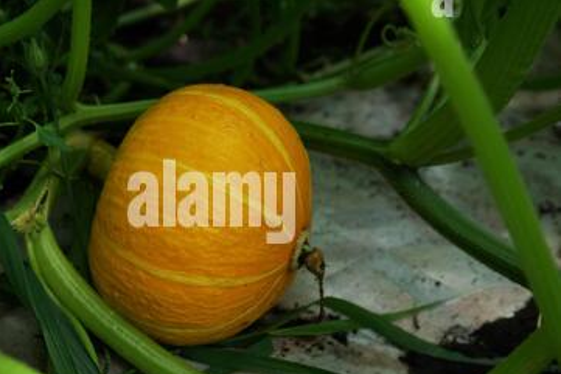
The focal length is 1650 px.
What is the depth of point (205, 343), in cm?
128.1
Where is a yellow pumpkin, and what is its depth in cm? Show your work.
Position in the image: (198, 255)
Opposite edges: (163, 342), (232, 87)
Apparent size = sqrt((232 - 163)^2 + (342 - 87)^2) = 264 px
Actual size ≈ 19.8 cm
Depth = focal length * actual size / apparent size = 1650 * 19.8 / 264 = 123.8 cm
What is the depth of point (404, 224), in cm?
146.1
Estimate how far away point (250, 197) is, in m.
1.218
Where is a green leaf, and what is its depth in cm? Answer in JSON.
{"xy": [282, 370], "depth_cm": 125.5}
